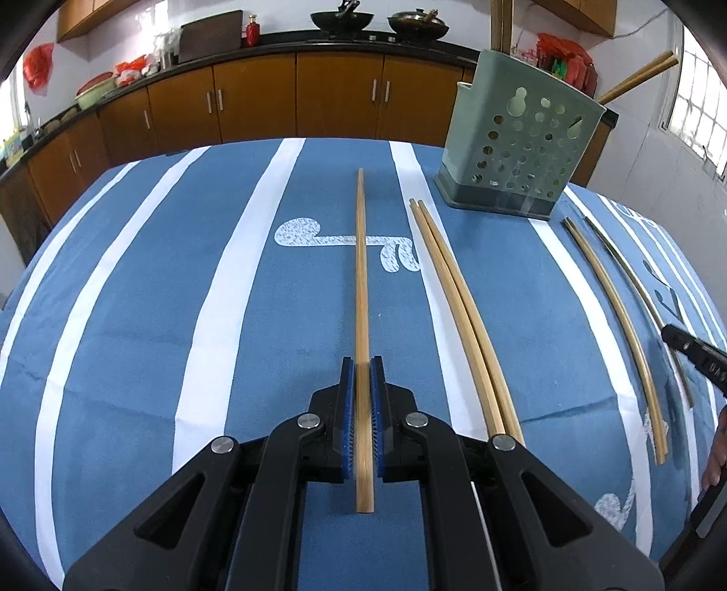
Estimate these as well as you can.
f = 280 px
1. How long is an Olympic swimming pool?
An Olympic swimming pool is 50 metres long.
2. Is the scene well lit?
Yes, the scene is bright, with daylight coming in from the window side.
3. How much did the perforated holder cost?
I can't tell its price from a photo.
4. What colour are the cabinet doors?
Brown
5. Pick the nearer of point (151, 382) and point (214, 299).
Pretty sure it's point (151, 382).
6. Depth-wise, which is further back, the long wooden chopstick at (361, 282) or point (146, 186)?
Point (146, 186), it's more distant.
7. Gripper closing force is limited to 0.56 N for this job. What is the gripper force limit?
The gripper closing force is limited to 0.56 N.
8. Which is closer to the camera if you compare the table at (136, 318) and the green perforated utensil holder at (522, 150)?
Should be the table.
